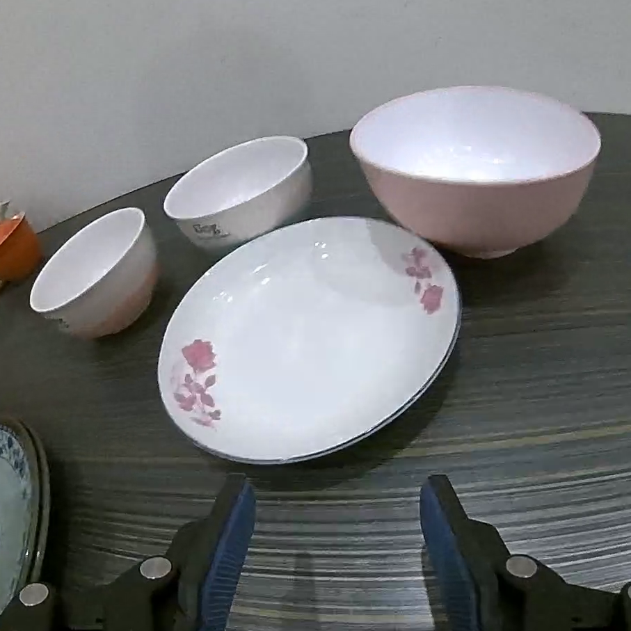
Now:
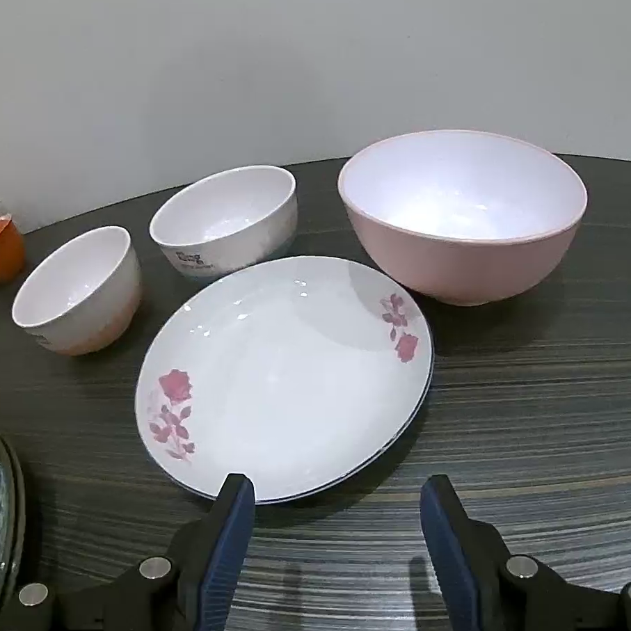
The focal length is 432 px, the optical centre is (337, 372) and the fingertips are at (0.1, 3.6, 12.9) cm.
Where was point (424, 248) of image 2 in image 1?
[442, 193]
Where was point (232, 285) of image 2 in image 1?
[250, 252]
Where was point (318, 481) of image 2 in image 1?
[344, 438]
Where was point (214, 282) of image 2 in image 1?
[232, 251]
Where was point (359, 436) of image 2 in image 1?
[385, 391]
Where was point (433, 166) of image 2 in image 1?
[443, 120]
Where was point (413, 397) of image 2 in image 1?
[439, 349]
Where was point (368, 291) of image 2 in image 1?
[389, 247]
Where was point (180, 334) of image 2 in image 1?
[201, 304]
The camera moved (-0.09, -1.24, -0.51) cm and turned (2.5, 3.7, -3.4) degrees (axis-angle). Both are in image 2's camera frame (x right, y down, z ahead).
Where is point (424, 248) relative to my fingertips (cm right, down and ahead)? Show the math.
Match in image 1: (442, 193)
Lens distortion: too large to triangulate
Depth by eye ≈ 19.0 cm
Right of the camera ≈ 4.0 cm
Down from the camera ≈ -5.7 cm
Offset = (right, down, depth) - fingertips = (4.0, -5.7, 19.0) - (0.1, 3.6, 12.9) = (3.9, -9.3, 6.1) cm
Would closing now pinch that exact spot? no
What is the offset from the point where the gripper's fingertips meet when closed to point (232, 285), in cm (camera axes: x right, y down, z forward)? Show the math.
Match in image 1: (250, 252)
Lens distortion: too large to triangulate
Depth by eye ≈ 26.9 cm
Right of the camera ≈ -6.9 cm
Down from the camera ≈ -5.6 cm
Offset = (right, down, depth) - fingertips = (-6.9, -5.6, 26.9) - (0.1, 3.6, 12.9) = (-7.0, -9.2, 14.0) cm
Would closing now pinch that exact spot? no
